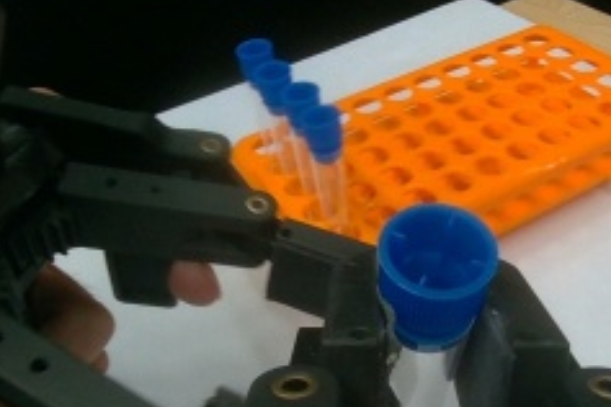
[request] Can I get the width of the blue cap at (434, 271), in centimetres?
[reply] 1.7cm
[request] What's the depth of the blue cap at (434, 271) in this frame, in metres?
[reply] 0.095m
